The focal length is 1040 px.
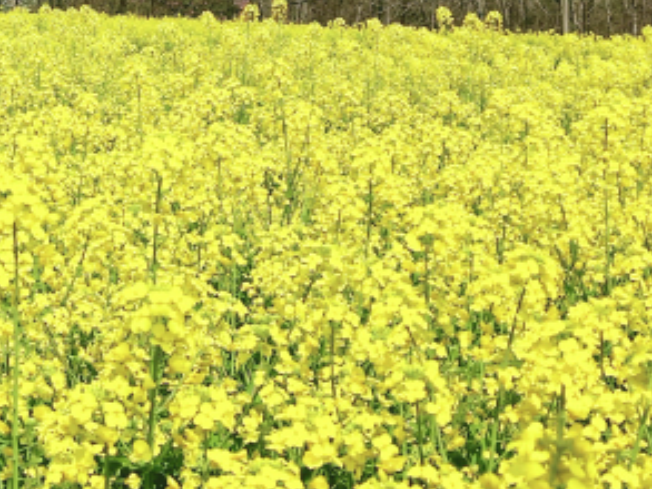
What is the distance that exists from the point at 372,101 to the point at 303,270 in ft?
22.5

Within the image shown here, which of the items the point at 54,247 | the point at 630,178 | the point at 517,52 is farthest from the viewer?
the point at 517,52

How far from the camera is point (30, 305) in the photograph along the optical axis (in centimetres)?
397

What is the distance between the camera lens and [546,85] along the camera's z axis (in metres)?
13.3

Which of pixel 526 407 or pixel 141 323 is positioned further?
pixel 526 407

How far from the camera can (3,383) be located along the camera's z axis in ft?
12.1

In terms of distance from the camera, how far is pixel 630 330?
541 cm

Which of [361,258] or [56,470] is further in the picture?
[361,258]

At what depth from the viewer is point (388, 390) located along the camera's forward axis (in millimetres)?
3962

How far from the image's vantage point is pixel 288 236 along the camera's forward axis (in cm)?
546

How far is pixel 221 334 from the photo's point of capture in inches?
169

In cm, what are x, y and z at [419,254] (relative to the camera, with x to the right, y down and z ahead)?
(48, 5, 624)

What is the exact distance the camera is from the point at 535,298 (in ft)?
15.2

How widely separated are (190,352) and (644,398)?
5.02 feet

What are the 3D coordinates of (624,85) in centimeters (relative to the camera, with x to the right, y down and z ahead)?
(348, -199, 1411)

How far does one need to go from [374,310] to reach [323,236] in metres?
2.31

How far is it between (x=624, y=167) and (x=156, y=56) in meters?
8.72

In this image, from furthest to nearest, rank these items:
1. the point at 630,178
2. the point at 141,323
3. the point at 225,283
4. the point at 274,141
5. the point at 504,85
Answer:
the point at 504,85 > the point at 274,141 > the point at 630,178 > the point at 225,283 > the point at 141,323

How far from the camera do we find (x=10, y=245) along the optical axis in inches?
161

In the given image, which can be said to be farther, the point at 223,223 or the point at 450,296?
the point at 223,223

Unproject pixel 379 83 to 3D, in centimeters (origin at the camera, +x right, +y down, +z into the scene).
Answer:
(59, -201, 1340)

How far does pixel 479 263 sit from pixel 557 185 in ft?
5.14

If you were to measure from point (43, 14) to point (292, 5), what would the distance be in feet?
65.0
